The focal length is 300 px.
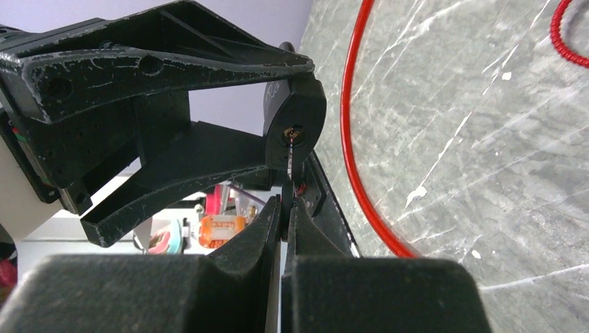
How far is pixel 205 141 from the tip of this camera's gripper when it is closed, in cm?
8.3

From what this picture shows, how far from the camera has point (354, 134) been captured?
0.435 metres

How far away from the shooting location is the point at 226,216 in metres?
0.974

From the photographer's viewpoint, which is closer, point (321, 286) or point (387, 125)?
point (321, 286)

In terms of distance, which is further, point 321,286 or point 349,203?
point 349,203

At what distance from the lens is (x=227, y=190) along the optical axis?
148.6 centimetres

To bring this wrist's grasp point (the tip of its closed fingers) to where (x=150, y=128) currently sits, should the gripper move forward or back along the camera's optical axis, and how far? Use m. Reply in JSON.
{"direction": "forward", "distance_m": 0.026}

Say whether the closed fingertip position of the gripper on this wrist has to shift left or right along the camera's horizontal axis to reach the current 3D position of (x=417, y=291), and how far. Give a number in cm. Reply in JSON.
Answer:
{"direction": "right", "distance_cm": 1.8}

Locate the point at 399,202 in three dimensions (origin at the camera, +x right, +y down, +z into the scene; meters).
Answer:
(0.110, 0.041, 0.334)

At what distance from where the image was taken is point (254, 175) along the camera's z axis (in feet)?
1.640

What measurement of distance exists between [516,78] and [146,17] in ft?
0.820

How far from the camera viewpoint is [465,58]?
0.269 m

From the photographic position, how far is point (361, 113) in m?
0.424

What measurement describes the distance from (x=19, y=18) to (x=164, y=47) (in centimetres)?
65.1

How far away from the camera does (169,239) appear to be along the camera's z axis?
299.6 cm

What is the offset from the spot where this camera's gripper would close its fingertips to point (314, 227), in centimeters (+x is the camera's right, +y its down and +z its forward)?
(1.1, 0.2, -4.9)

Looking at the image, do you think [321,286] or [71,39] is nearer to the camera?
[321,286]

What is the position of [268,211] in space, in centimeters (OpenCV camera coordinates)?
(-1.2, 1.8, 12.0)

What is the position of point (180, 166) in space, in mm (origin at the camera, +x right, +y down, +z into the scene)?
(-71, 1, 179)

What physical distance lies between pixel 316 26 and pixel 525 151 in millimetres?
500

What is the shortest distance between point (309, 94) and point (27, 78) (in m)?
0.107

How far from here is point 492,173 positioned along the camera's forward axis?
236 mm

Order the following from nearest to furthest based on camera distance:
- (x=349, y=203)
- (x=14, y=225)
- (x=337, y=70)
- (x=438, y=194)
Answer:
(x=14, y=225)
(x=438, y=194)
(x=349, y=203)
(x=337, y=70)

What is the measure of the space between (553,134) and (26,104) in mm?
280

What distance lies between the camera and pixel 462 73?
10.66 inches

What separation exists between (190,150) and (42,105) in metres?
0.093

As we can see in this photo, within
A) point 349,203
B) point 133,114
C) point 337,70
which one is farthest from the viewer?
point 337,70
